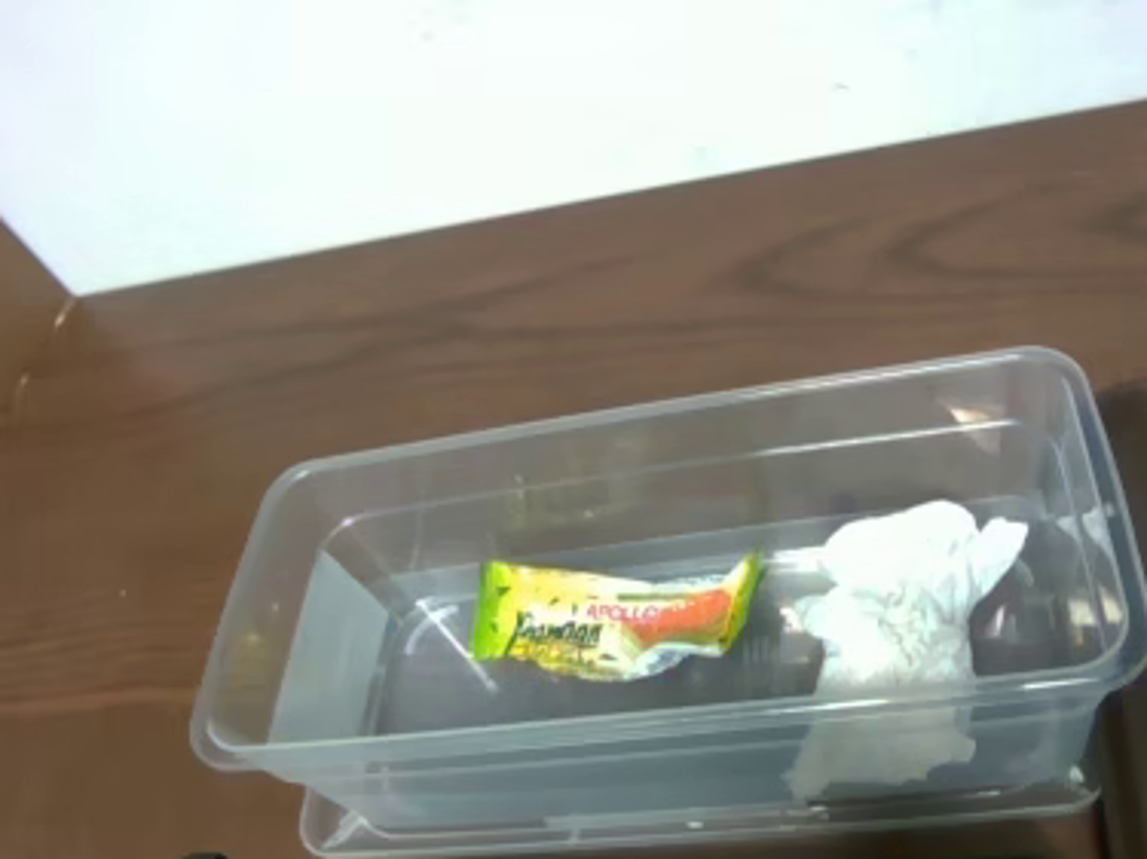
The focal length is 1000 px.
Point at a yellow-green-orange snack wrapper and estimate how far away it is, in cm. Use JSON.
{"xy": [604, 628], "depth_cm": 42.1}
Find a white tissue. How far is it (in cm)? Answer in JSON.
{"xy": [916, 564], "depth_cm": 38.9}
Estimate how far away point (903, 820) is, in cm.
36.4
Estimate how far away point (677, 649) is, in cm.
41.1
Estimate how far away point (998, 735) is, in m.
0.314
